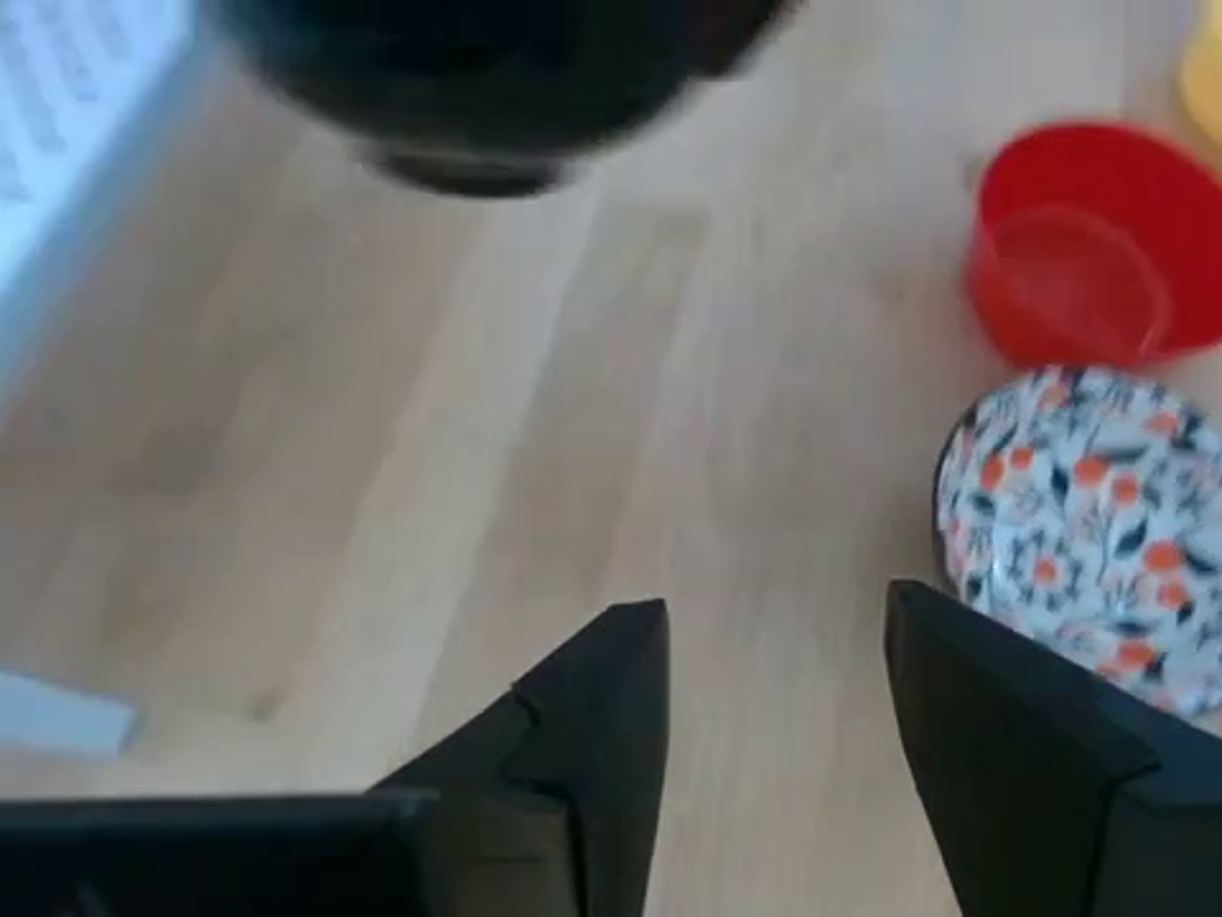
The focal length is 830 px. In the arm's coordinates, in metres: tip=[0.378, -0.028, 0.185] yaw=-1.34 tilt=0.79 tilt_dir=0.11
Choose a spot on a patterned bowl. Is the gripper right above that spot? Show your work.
Patterned bowl: pixel (1108, 523)
Where the gripper would land: (658, 755)
Error right in the picture ≈ 0.168 m
Error up in the picture ≈ 0.083 m
Picture right, in the arm's axes = (cos(yaw), sin(yaw)) = (cos(-1.34), sin(-1.34)) = (0.229, -0.973)
Picture up, in the arm's axes = (-sin(yaw), cos(yaw)) = (0.973, 0.229)
Move = error right · picture right + error up · picture up = 0.168 · (0.229, -0.973) + 0.083 · (0.973, 0.229) = (0.119, -0.144) m
Goal = tip + move = (0.378, -0.028) + (0.119, -0.144) = (0.497, -0.172) m
Distance to move = √(0.119² + (-0.144)²) = 0.187 m
Lined up (within 0.02 m)? 0.187 ≥ 0.02, so no
